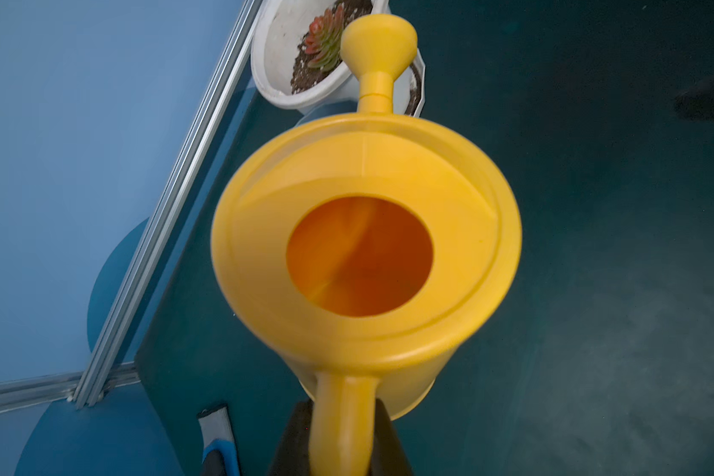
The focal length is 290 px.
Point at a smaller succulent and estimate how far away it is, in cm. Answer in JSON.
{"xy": [321, 42], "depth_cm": 30.8}
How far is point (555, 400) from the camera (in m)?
0.270
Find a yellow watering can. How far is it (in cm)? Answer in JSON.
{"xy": [415, 193], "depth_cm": 8.5}
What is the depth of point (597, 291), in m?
0.265
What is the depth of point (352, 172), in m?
0.090
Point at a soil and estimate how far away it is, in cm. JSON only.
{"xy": [355, 1], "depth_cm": 30.4}
